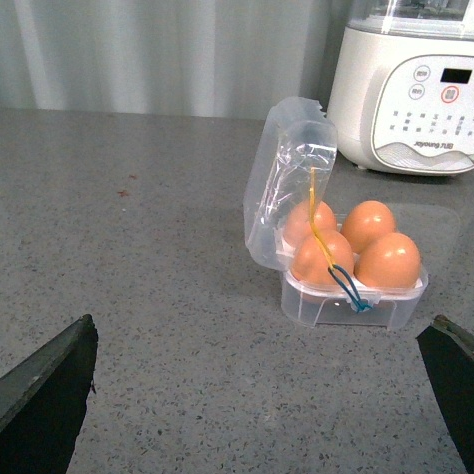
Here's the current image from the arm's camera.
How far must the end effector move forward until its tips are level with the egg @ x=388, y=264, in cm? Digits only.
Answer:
13.9
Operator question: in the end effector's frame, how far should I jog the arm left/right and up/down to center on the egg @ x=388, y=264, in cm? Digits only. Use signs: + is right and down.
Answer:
9.9, 7.0
